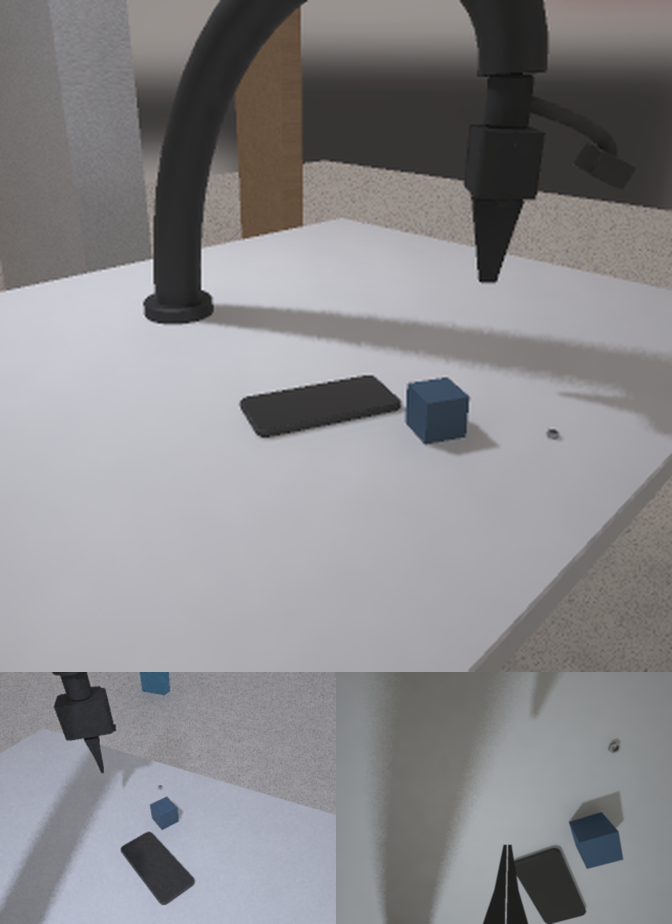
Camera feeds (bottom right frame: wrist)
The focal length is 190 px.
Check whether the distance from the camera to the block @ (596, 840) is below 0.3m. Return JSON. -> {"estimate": true}
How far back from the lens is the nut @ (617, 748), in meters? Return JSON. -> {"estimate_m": 0.204}
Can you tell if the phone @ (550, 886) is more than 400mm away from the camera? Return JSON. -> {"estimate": false}
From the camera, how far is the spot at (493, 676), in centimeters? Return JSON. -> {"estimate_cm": 18.0}
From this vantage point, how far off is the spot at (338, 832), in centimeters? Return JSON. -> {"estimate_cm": 26.0}
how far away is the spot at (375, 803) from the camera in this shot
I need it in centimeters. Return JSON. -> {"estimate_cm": 24.0}
